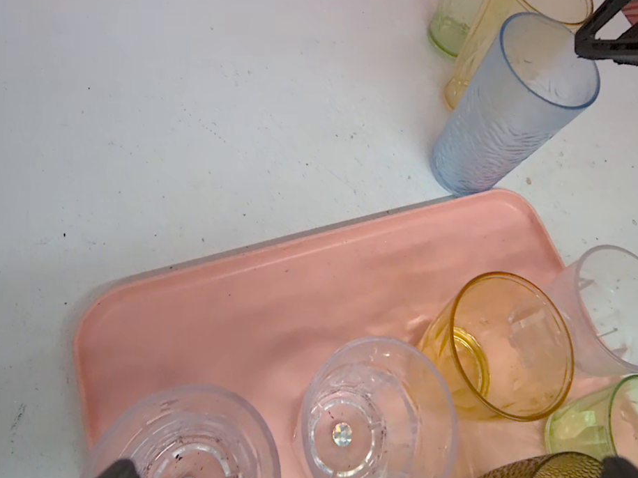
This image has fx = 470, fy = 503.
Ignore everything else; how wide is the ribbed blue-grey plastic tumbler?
7.1 cm
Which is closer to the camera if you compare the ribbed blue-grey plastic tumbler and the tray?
the tray
